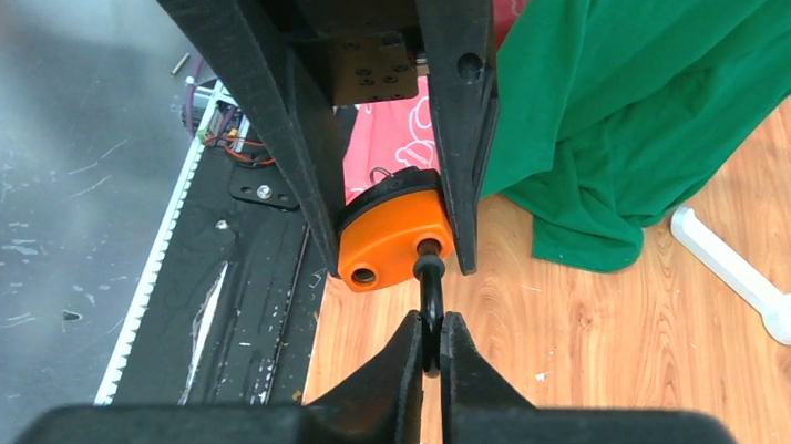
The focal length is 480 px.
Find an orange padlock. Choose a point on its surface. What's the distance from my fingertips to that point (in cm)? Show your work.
Where the fingertips would meet: at (437, 323), depth: about 14.9 cm
Orange padlock: at (393, 216), depth: about 17.0 cm
Forward = object depth - fingertip depth = 17.0 - 14.9 = 2.1 cm
Right of the fingertips: about -1.6 cm
Down from the fingertips: about -3.5 cm
Distance = sqrt(forward^2 + right^2 + down^2) = sqrt(2.1^2 + (-1.6)^2 + (-3.5)^2) = 4.4 cm
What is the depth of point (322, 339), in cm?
44.5
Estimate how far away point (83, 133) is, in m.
0.457
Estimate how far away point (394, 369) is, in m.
0.095
